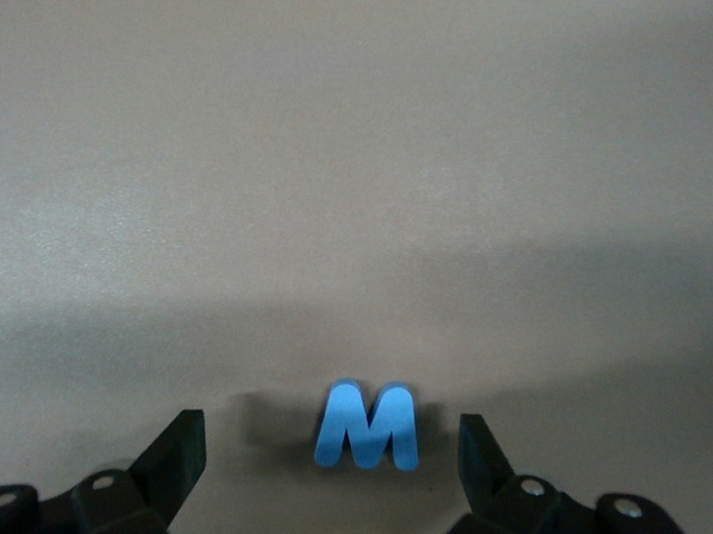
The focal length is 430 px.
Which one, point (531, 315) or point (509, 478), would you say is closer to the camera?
point (509, 478)

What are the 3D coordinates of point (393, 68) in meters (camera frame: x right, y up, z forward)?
(0.013, 0.078, 0.166)

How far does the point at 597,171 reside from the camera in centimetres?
17.0

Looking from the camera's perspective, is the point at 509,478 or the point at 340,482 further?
the point at 340,482

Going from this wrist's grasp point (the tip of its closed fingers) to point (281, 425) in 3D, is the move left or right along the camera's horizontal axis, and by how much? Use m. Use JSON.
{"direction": "left", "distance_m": 0.020}

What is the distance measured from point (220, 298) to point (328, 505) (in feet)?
0.296

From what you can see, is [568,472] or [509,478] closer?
[509,478]

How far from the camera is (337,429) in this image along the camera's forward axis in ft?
0.521

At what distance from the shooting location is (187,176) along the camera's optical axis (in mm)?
162

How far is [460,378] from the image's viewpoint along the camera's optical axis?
168mm

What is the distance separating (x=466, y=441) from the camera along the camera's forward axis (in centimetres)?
13.9

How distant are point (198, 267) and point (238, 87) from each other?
2.76 inches

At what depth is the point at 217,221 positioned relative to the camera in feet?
0.535

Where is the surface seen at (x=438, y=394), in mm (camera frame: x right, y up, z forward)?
(30, -48, 168)

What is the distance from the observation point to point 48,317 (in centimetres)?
16.1

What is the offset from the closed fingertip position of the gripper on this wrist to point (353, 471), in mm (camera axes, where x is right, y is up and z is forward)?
(8, -15, 2)

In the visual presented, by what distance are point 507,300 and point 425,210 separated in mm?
48

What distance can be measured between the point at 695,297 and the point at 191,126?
0.687ft

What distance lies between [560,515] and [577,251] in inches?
4.06

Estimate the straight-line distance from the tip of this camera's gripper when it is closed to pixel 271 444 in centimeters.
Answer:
2.4

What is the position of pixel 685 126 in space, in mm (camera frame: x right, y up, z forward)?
(130, 58, 171)

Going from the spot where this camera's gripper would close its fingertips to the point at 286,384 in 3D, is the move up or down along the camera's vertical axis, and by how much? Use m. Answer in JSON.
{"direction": "up", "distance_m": 0.019}

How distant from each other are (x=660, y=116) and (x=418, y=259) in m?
0.113

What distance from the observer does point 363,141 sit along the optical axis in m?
0.165

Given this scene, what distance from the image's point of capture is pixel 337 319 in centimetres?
16.5
